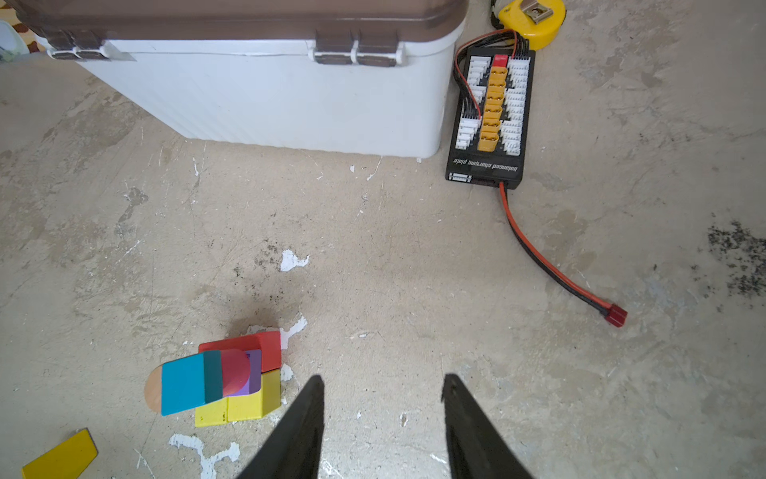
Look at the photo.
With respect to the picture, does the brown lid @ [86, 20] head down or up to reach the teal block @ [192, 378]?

down

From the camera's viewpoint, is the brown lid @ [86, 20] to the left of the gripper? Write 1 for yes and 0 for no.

1

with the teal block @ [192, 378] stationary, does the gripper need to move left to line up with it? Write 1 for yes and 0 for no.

1

